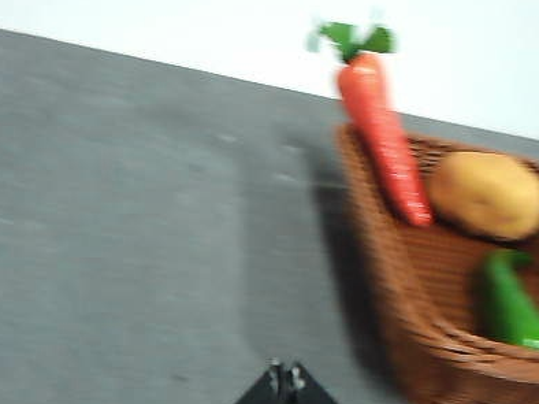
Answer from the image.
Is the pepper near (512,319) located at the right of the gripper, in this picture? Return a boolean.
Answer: true
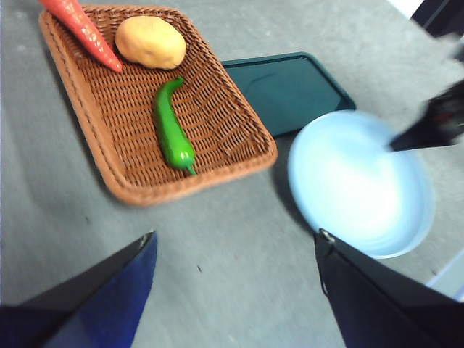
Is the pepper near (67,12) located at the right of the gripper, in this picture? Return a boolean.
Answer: false
